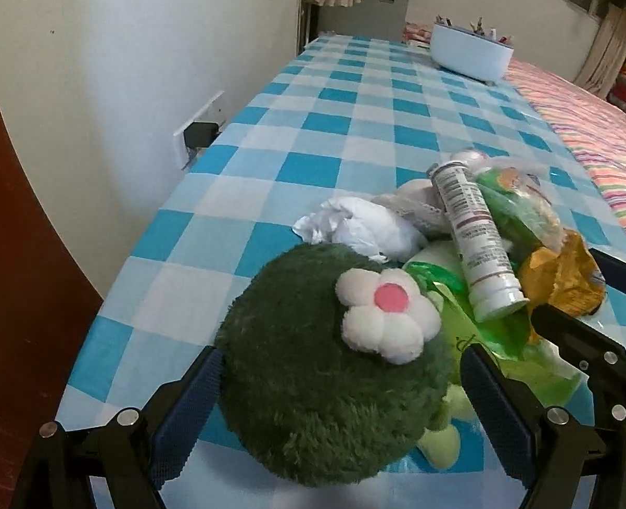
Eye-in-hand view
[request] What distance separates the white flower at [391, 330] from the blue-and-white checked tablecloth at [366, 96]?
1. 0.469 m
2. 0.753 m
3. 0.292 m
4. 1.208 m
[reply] 1
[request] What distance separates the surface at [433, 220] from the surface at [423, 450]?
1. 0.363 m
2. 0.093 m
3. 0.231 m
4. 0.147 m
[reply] 4
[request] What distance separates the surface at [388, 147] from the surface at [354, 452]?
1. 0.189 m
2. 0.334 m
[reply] 2
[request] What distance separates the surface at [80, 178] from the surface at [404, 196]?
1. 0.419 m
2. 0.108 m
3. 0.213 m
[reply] 1
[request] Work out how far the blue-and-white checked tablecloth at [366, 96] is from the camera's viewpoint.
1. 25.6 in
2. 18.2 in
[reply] 2
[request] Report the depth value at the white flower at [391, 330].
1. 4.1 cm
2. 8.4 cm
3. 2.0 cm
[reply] 2
